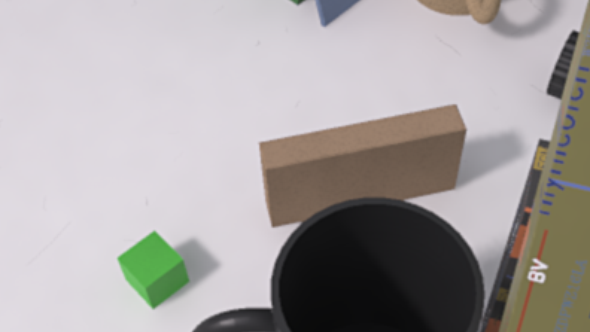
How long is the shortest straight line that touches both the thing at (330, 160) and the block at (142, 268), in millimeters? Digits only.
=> 50
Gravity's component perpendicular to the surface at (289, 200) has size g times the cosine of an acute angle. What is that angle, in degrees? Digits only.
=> 90
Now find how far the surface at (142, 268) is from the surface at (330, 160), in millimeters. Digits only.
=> 102
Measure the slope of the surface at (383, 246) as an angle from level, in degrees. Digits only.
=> 90
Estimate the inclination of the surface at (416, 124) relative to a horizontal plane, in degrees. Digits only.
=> 0
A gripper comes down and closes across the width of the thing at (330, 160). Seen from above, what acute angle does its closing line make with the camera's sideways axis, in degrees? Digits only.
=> 80
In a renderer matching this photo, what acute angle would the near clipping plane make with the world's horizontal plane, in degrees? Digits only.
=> 36
